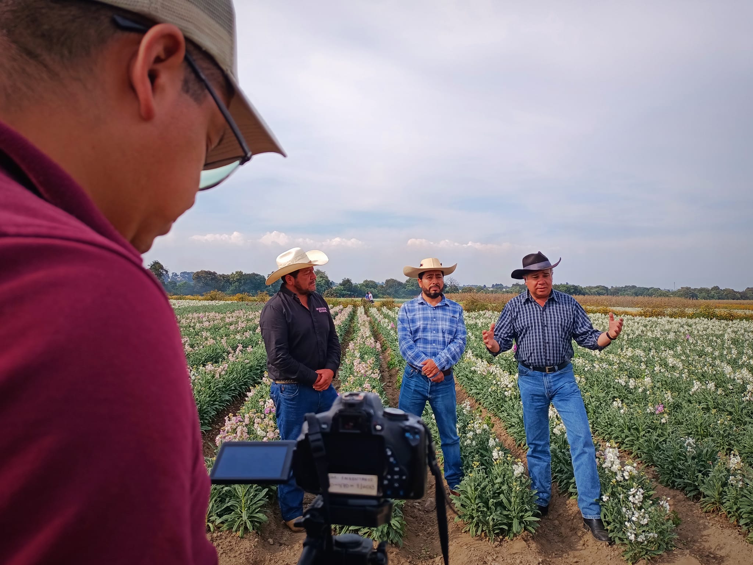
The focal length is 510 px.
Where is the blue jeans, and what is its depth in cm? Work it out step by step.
Pixel: (574, 428)
Edge pixels: (539, 372), (584, 516)
Apparent size = √((584 − 539)² + (516 − 372)²) = 151 px
Actual size ≈ 88.6 cm
Depth = focal length × actual size ÷ apparent size = 510 × 88.6 ÷ 151 = 299.2 cm
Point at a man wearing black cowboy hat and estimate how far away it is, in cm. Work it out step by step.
Pixel: (553, 378)
Edge pixels: (531, 254), (596, 539)
Apparent size = √((596 − 531)² + (539 − 254)²) = 292 px
Actual size ≈ 173.8 cm
Depth = focal length × actual size ÷ apparent size = 510 × 173.8 ÷ 292 = 303.6 cm
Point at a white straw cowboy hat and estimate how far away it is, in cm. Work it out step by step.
Pixel: (296, 262)
Edge pixels: (267, 277), (323, 252)
Apparent size = √((323 − 267)² + (277 − 252)²) = 61 px
Actual size ≈ 37.4 cm
Depth = focal length × actual size ÷ apparent size = 510 × 37.4 ÷ 61 = 312.7 cm
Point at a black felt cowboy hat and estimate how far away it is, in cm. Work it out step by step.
Pixel: (533, 264)
Edge pixels: (510, 275), (560, 257)
Apparent size = √((560 − 510)² + (275 − 257)²) = 53 px
Actual size ≈ 33.7 cm
Depth = focal length × actual size ÷ apparent size = 510 × 33.7 ÷ 53 = 324.3 cm
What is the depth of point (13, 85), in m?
0.838
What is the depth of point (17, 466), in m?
0.699
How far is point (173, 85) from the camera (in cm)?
89.4
